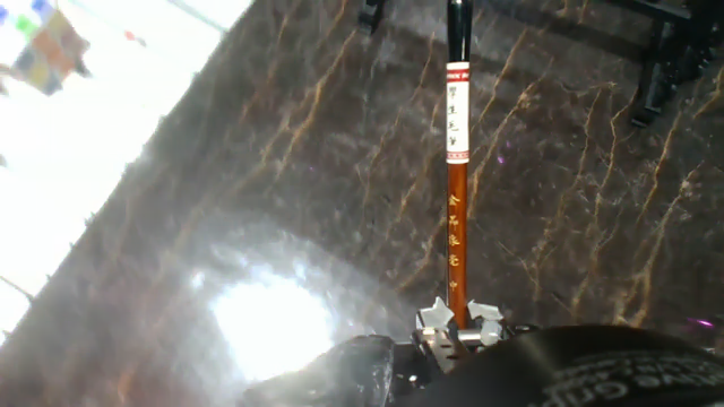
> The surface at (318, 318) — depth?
approx. 39.4 centimeters
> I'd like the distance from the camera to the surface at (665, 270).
approx. 41.0 centimeters
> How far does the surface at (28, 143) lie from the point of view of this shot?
approx. 43.3 centimeters
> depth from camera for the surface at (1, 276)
approx. 40.0 centimeters
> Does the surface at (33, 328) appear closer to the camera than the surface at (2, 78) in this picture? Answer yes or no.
yes
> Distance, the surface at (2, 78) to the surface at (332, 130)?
approx. 29.6 centimeters
